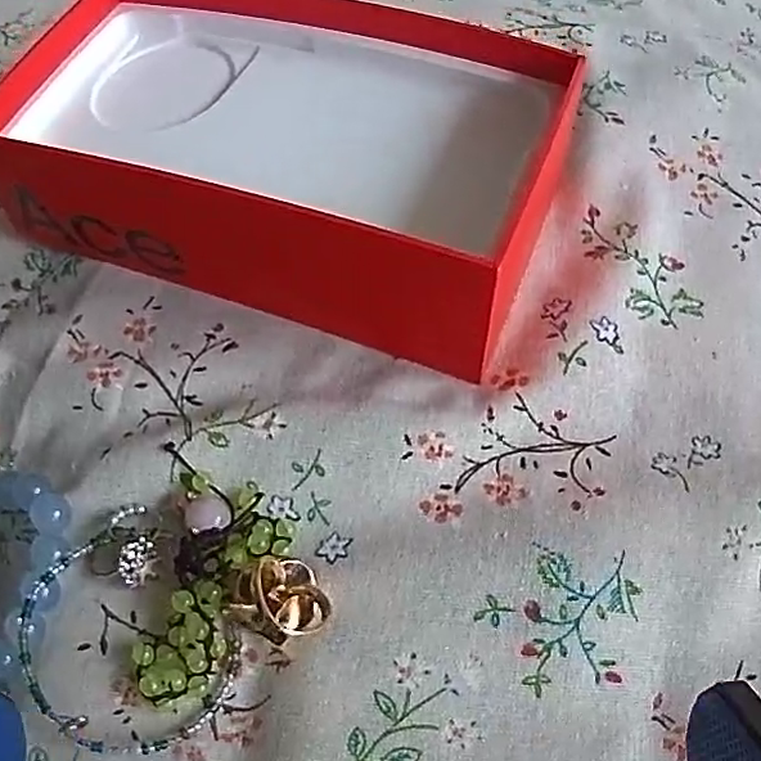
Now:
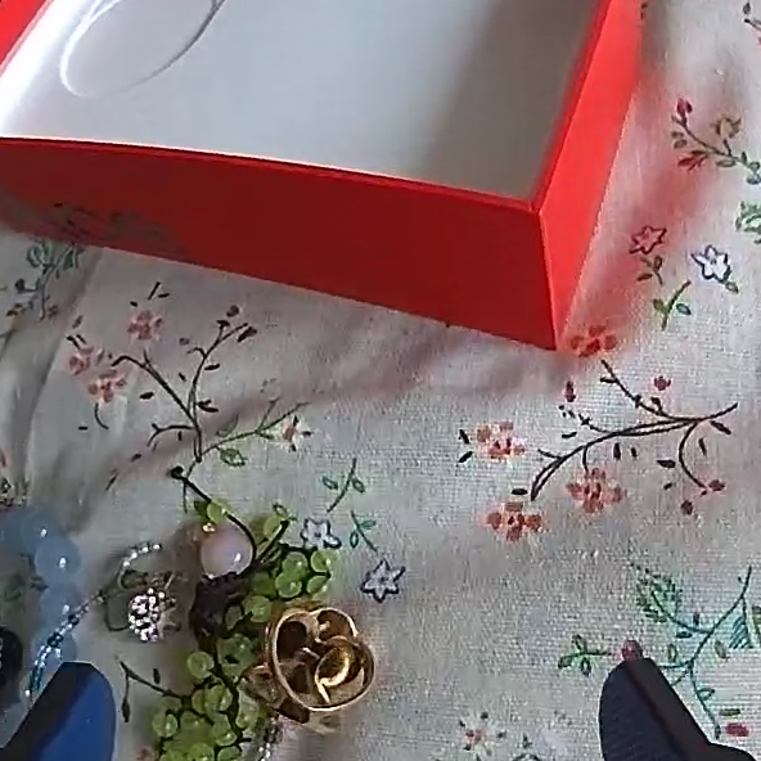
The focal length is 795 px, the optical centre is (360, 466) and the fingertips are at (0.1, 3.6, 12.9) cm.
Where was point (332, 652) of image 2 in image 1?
[290, 600]
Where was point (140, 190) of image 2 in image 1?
[162, 212]
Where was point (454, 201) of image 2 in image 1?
[430, 252]
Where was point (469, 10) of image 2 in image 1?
[444, 113]
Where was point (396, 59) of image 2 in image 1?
[383, 143]
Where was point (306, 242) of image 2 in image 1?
[296, 275]
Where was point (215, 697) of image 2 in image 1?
[191, 631]
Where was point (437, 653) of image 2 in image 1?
[378, 605]
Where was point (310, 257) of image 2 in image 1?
[294, 289]
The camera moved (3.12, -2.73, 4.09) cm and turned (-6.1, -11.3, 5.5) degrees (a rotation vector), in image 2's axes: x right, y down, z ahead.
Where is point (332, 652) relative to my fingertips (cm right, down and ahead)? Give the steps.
Match in image 1: (290, 600)
Lens distortion: small
Without the rotation = (290, 600) rotated by (6.1, 11.3, -5.5) degrees = (456, 513)
Shift in y = 513 - 652 = -139 px
Pixels from centre = 513 - 466 = 47 px
Depth = (focal length * move down - pixels from centre * move ahead) / shift = (795 * (-2.73) - 47 * 4.09) / (-139) = (-2170.35 - 192.23) / (-139) = -2362.58 / (-139) = 17.0 cm
Right of the camera = (x - centre x) * depth / focal length = (332 - 360) * 17.0 / 795 = -0.6 cm
Down from the camera = (y - centre y) * depth / focal length = (652 - 466) * 17.0 / 795 = 4.0 cm
Offset = (right, down, depth) - fingertips = (-0.6, 4.0, 17.0) - (0.1, 3.6, 12.9) = (-0.7, 0.4, 4.1) cm
Between the fingers? no
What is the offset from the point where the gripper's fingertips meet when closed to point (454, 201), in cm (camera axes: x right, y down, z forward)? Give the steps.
Match in image 1: (430, 252)
Lens distortion: small
Without the rotation = (430, 252) rotated by (6.1, 11.3, -5.5) degrees = (571, 134)
Shift in x = 571 - 454 = 117 px
Pixels from centre = 571 - 360 = 211 px
Depth = (focal length * move right - pixels from centre * move ahead) / shift = (795 * 3.12 - 211 * 4.09) / 117 = (2480.4 - 862.99) / 117 = 1617.41 / 117 = 13.8 cm
Right of the camera: about 1.7 cm
Down from the camera: about -4.8 cm
Offset = (right, down, depth) - fingertips = (1.7, -4.8, 13.8) - (0.1, 3.6, 12.9) = (1.6, -8.4, 0.9) cm
Between the fingers? no
